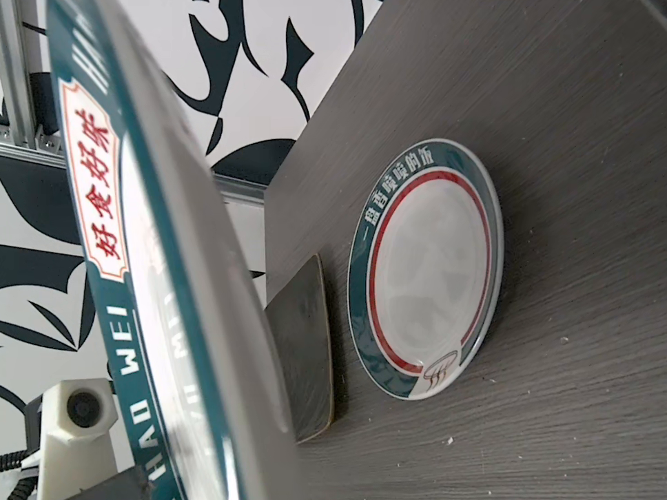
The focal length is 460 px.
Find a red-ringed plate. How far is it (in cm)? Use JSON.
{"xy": [427, 267], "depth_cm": 39.2}
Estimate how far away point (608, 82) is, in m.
0.27
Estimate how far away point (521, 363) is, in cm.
30.2
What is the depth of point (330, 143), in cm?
61.5
